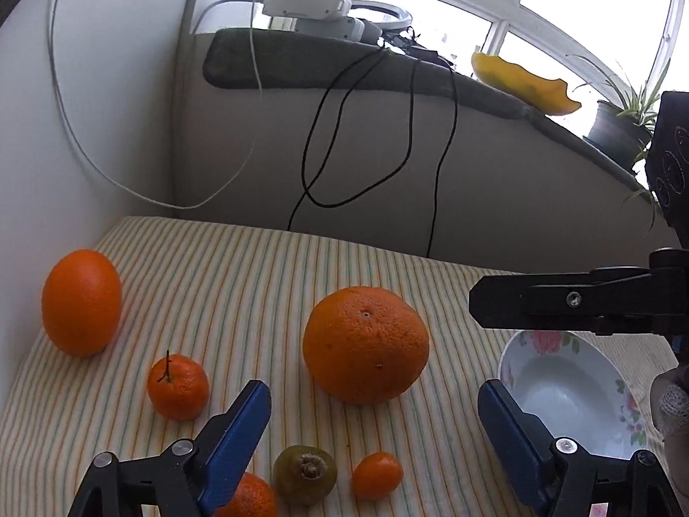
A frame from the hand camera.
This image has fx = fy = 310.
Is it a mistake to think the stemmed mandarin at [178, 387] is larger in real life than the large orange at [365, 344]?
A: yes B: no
A
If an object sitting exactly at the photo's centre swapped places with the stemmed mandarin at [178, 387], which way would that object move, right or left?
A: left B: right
A
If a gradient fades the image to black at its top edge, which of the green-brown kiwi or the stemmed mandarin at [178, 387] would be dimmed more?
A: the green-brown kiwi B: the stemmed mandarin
B
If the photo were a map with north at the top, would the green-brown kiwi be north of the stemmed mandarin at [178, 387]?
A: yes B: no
B
